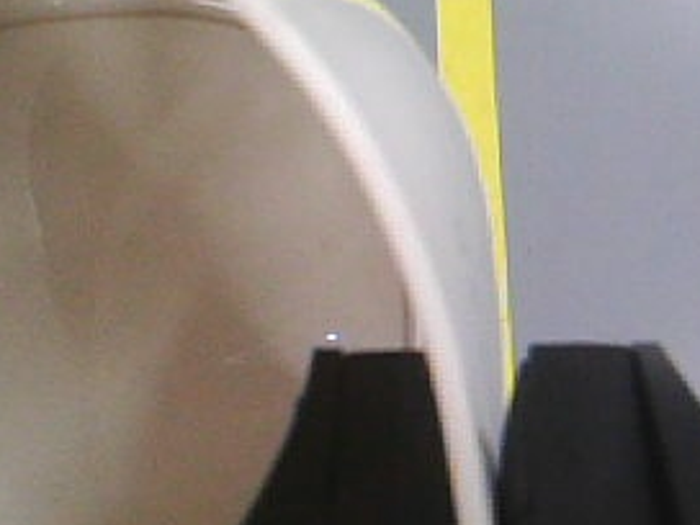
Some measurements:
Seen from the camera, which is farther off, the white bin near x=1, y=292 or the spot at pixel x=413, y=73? The white bin near x=1, y=292
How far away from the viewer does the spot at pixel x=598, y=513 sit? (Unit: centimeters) 9.1cm
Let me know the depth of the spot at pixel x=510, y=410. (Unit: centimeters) 10.1cm
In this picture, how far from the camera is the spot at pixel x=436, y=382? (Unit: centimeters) 9.9cm
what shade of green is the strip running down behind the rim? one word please yellow
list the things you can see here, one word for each container, gripper, strip, surface
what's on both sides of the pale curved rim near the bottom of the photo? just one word fingers
